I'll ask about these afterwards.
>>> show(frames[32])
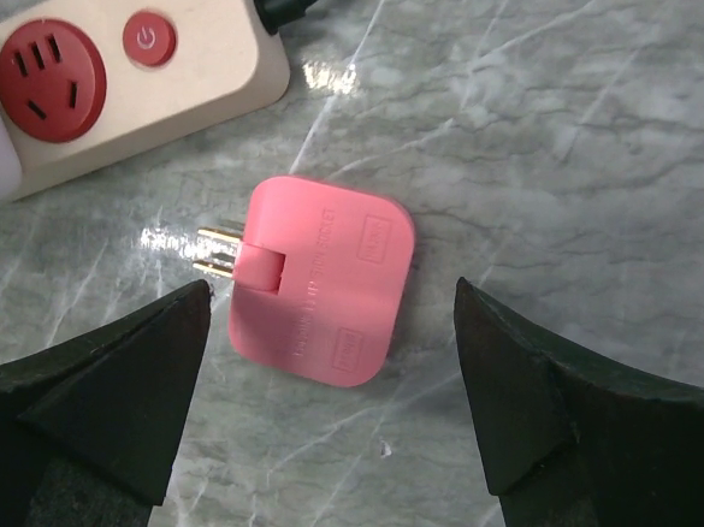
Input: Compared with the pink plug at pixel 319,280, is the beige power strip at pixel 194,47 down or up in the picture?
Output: up
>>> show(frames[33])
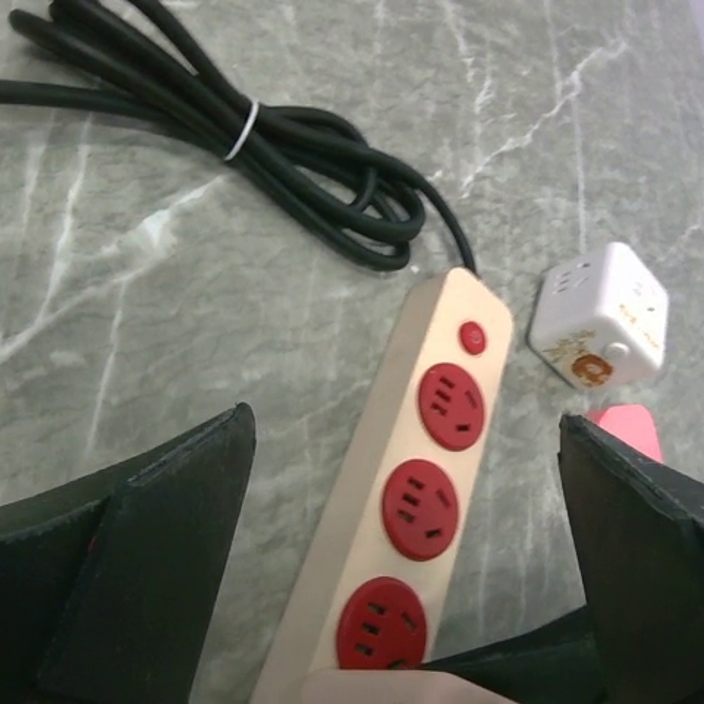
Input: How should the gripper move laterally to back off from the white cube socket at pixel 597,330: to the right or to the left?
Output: left
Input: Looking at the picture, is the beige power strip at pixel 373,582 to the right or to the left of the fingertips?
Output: left
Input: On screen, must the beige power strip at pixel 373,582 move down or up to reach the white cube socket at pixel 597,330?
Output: up
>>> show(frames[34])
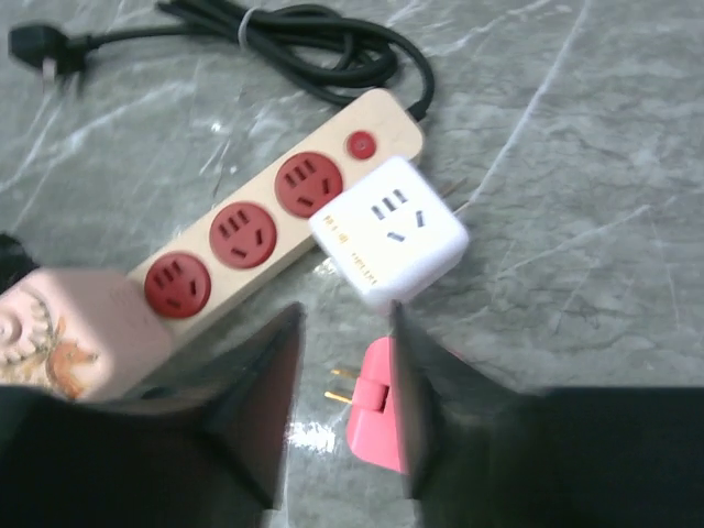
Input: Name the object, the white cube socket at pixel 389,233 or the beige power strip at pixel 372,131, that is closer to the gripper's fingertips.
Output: white cube socket
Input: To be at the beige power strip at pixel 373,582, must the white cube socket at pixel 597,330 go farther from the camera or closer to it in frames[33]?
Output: closer
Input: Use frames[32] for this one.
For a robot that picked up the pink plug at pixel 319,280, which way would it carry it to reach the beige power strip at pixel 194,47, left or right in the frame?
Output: left
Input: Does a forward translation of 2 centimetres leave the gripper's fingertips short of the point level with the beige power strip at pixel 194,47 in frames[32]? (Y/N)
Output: Y
